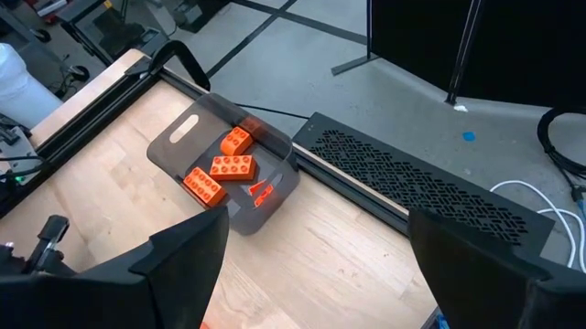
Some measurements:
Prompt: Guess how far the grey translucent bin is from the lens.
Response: about 47.1 cm

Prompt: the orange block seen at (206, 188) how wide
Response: about 3.4 cm

